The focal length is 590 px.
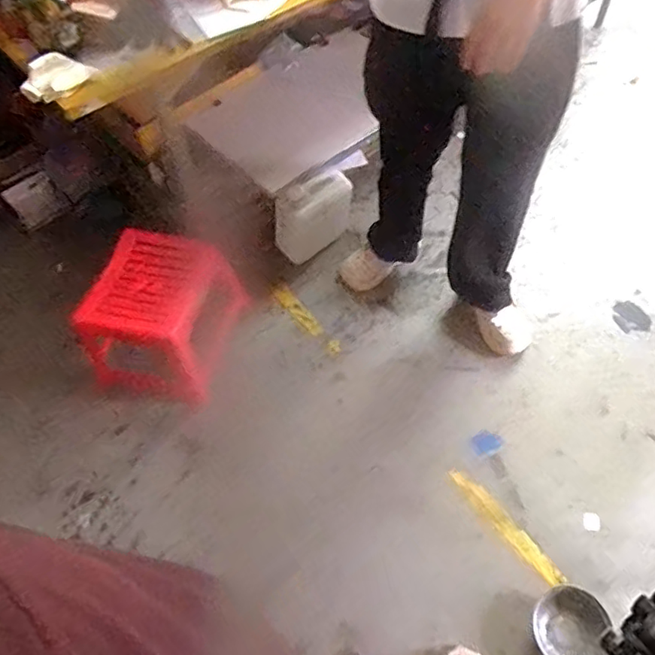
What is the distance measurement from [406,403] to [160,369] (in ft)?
1.97

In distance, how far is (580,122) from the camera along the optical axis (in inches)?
74.18

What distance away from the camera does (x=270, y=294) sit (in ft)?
5.23

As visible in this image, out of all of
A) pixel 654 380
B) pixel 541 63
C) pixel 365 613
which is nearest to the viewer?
pixel 541 63

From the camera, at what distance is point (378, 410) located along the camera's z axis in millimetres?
1470

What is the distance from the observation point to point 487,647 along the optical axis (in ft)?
3.97

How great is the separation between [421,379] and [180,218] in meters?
0.76

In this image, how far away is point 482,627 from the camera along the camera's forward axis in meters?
1.22

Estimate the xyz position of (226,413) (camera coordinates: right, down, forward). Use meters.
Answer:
(-0.240, 0.201, 1.468)

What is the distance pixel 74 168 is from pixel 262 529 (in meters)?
1.10

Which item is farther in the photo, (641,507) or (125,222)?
(125,222)

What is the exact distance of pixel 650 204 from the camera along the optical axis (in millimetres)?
1761

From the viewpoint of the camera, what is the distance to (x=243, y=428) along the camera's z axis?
4.762 feet

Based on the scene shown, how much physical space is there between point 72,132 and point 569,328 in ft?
4.64

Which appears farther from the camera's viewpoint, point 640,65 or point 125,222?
point 640,65

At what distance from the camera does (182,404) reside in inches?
57.88

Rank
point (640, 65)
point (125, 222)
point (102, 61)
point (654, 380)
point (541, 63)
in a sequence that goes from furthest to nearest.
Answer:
point (640, 65)
point (125, 222)
point (654, 380)
point (102, 61)
point (541, 63)

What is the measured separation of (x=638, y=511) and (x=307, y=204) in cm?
103.8

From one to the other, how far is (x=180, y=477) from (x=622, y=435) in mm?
1023

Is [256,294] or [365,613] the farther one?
[256,294]

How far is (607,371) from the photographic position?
4.817 feet

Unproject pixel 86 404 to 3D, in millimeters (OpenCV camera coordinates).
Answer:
(-578, 177, 1483)

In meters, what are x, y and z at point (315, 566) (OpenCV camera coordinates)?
(-0.023, 0.489, 1.304)
